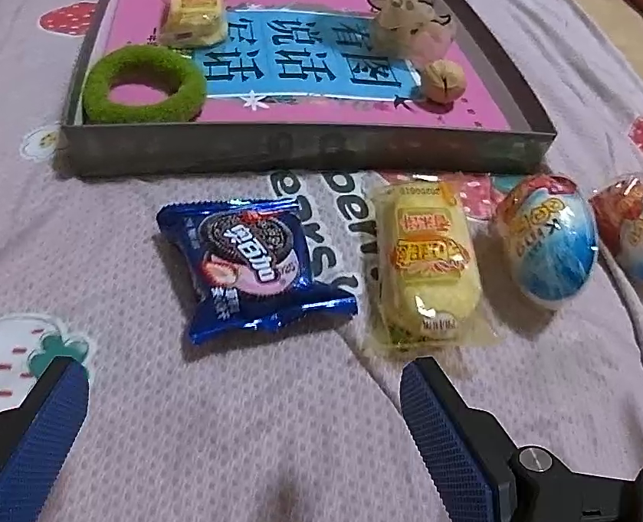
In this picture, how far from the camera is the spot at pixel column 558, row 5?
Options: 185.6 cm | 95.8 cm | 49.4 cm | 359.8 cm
49.4 cm
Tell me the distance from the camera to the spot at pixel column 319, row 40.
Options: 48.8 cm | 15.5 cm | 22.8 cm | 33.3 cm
33.3 cm
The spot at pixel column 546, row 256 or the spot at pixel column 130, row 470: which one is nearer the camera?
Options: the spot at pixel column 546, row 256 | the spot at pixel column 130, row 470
the spot at pixel column 130, row 470
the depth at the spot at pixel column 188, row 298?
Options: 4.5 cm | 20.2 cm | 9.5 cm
20.2 cm
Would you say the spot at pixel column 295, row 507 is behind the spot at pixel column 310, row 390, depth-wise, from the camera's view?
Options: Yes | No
No
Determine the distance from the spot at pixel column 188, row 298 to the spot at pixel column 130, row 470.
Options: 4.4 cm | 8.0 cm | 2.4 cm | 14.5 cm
8.0 cm
